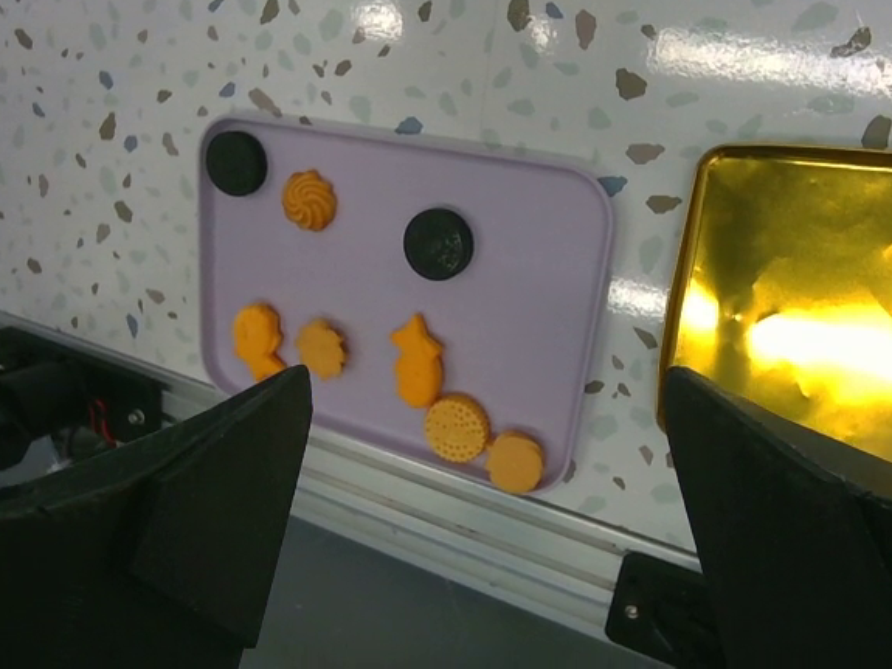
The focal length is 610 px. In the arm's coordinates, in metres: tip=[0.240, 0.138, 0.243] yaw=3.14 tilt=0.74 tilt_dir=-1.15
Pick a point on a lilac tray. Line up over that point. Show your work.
Lilac tray: at (512, 320)
Spot straight below the gripper: (630, 258)
Error right in the picture ≈ -0.074 m
Error up in the picture ≈ -0.043 m
Picture right, in the arm's axes = (cos(yaw), sin(yaw)) = (cos(3.14), sin(3.14)) = (-1.000, 0.002)
Picture up, in the arm's axes = (-sin(yaw), cos(yaw)) = (-0.002, -1.000)
Move = error right × picture right + error up × picture up = -0.074 × (-1.000, 0.002) + (-0.043) × (-0.002, -1.000) = (0.074, 0.043) m
Target = tip + move = (0.240, 0.138) + (0.074, 0.043) = (0.314, 0.181) m
Length of the move = √(0.074² + 0.043²) = 0.086 m
Lined up before moving (within 0.02 m)? 0.086 ≥ 0.02, so no
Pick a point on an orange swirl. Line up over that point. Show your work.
Orange swirl: at (309, 194)
Spot straight below the gripper: (630, 258)
Error right in the picture ≈ -0.215 m
Error up in the picture ≈ 0.037 m
Picture right, in the arm's axes = (cos(yaw), sin(yaw)) = (cos(3.14), sin(3.14)) = (-1.000, 0.002)
Picture up, in the arm's axes = (-sin(yaw), cos(yaw)) = (-0.002, -1.000)
Move = error right × picture right + error up × picture up = -0.215 × (-1.000, 0.002) + 0.037 × (-0.002, -1.000) = (0.215, -0.037) m
Target = tip + move = (0.240, 0.138) + (0.215, -0.037) = (0.455, 0.101) m
Length of the move = √(0.215² + (-0.037)²) = 0.218 m
Lined up before moving (within 0.02 m)? 0.218 ≥ 0.02, so no
